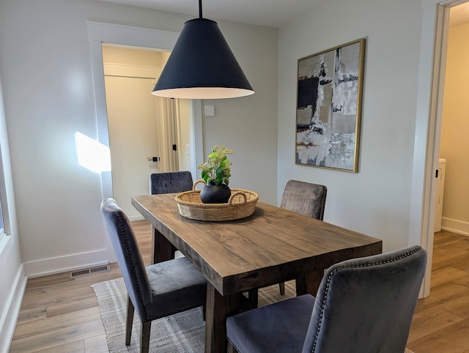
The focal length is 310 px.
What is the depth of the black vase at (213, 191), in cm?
181.0
